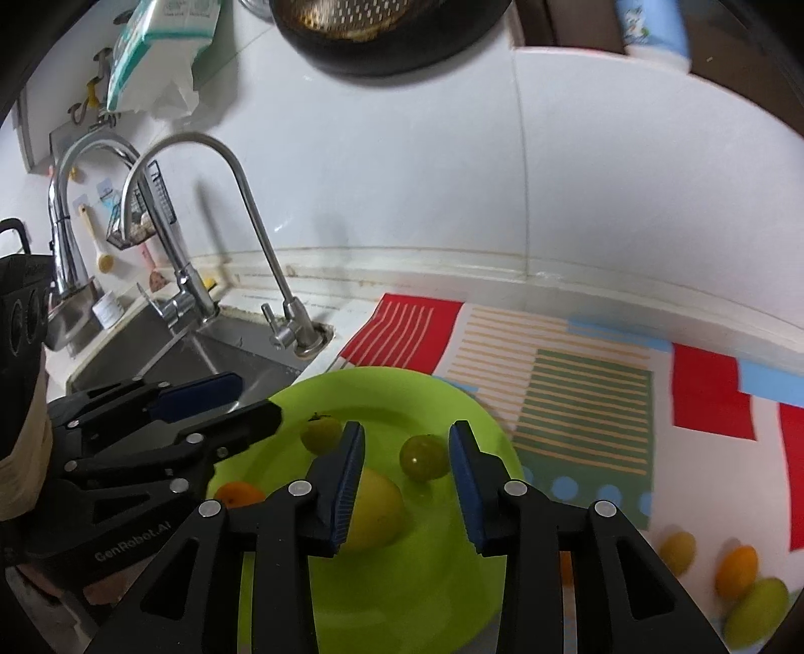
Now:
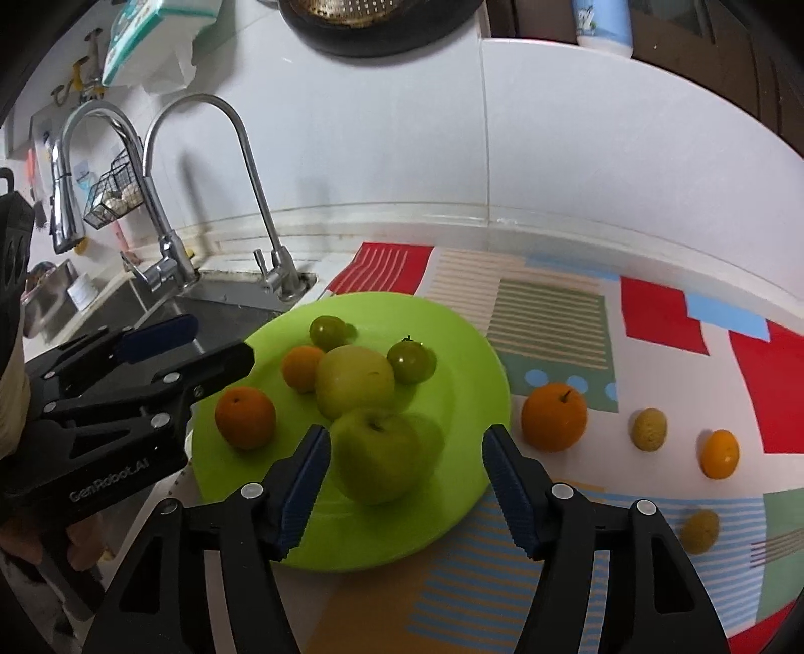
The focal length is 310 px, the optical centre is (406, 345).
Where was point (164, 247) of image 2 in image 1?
[180, 281]
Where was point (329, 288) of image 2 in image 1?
[343, 354]
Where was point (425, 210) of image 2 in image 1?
[454, 259]
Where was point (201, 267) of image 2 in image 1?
[221, 301]
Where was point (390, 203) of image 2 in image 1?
[415, 248]
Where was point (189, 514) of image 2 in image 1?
on the gripper
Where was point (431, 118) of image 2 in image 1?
[458, 150]
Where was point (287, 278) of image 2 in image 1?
[301, 332]
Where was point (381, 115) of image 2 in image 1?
[400, 146]
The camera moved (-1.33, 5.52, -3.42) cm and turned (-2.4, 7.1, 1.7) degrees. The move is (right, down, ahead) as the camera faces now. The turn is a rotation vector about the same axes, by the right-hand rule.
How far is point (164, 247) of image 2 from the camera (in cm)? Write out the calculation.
In image 1: (180, 281)
Lens distortion: too large to triangulate
Depth ≈ 38.5 cm
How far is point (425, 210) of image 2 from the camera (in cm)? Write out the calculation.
In image 1: (454, 259)
Lens distortion: too large to triangulate
Depth ≈ 32.8 cm
